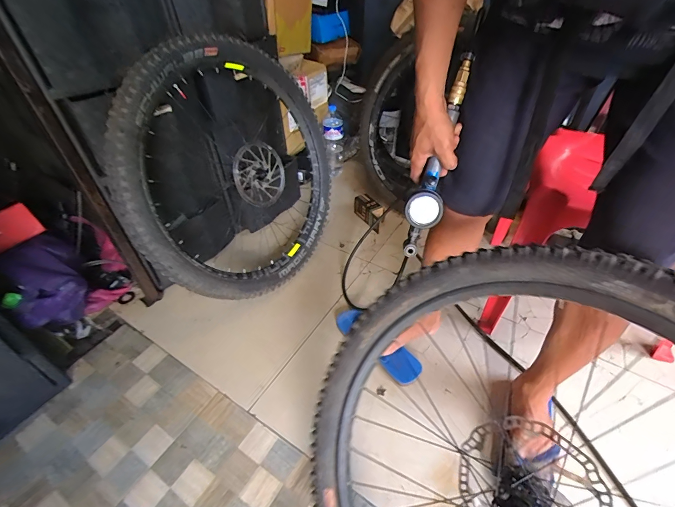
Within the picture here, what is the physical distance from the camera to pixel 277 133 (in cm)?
120.4

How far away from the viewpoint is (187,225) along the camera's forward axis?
1054mm

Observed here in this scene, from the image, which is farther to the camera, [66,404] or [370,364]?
[66,404]

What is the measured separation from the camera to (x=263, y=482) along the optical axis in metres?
0.706

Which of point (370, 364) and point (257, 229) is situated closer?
point (370, 364)

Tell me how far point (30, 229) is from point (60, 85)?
16.79 inches

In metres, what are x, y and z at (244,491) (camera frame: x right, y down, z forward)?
(-0.191, 0.485, 0.696)

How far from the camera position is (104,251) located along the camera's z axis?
3.527 ft

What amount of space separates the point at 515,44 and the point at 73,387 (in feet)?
3.901

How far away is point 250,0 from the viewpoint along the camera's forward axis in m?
0.985

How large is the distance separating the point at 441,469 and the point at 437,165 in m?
0.631

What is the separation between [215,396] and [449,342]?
63.7cm

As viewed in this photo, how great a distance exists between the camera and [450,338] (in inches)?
37.91

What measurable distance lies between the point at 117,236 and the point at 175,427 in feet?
1.672

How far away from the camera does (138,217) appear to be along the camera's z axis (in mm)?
726

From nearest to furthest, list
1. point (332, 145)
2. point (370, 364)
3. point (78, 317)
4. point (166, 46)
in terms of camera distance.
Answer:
point (370, 364) → point (166, 46) → point (78, 317) → point (332, 145)

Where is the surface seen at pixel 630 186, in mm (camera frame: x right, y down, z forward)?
(385, -89, 448)

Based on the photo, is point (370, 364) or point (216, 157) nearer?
point (370, 364)

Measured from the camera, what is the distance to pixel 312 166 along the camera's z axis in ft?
3.800

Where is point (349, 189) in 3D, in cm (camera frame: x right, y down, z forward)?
(5.6, -29.7, 159.2)

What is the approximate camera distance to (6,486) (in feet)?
2.338

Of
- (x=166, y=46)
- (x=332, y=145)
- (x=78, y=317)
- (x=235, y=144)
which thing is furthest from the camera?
(x=332, y=145)

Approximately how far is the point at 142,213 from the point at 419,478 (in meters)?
0.809
